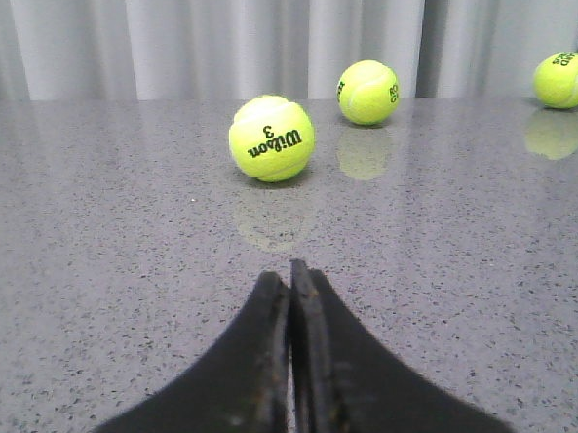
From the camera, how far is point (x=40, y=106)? approx. 643 mm
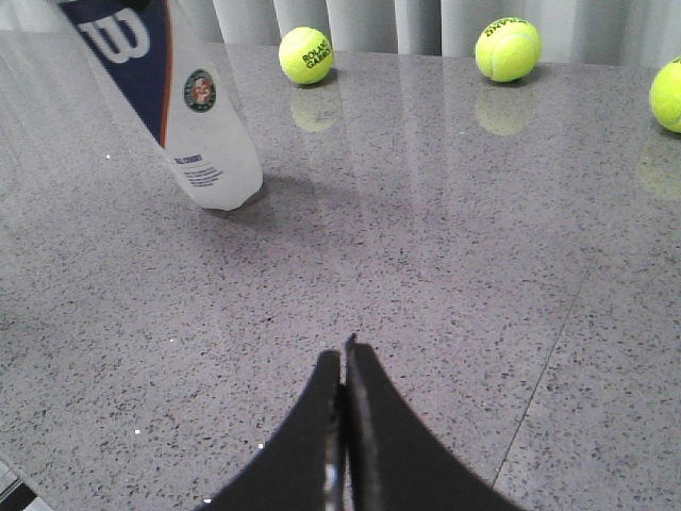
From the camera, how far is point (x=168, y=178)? approx. 521 mm
